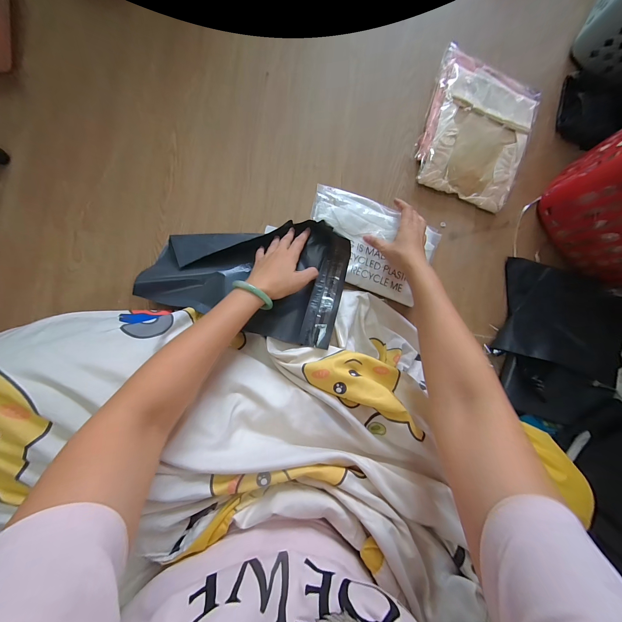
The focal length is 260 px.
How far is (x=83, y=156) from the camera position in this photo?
0.486 m

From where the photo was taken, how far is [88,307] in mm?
490

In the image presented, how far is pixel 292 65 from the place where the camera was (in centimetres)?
53.8

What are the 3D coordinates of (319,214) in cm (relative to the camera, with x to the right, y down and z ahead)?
(1.6, -18.8, 51.1)

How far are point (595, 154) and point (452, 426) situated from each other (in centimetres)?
62.8

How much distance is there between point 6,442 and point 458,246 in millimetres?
758

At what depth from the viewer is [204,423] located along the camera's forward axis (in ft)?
1.153

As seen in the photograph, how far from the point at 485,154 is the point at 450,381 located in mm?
526

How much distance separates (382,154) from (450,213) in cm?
19.5

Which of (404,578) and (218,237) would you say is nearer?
(404,578)

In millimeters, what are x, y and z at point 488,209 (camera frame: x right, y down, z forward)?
(389, -223, 574)

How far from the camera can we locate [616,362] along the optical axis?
1.777ft

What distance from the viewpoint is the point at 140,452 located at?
0.230 metres

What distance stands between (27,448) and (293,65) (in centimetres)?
74.7

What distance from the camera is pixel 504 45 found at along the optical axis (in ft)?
2.054

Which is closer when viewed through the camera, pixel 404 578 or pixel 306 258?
pixel 404 578

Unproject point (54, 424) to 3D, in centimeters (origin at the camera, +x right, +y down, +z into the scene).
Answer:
(-28.0, 12.4, 28.5)

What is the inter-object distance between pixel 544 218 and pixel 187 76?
80.5 cm

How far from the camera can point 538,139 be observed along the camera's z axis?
600 millimetres

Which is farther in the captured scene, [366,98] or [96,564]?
[366,98]

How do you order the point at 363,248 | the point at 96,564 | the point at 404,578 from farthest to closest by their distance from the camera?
1. the point at 363,248
2. the point at 404,578
3. the point at 96,564

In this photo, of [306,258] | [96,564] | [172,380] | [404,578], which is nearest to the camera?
[96,564]

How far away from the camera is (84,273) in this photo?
0.488m
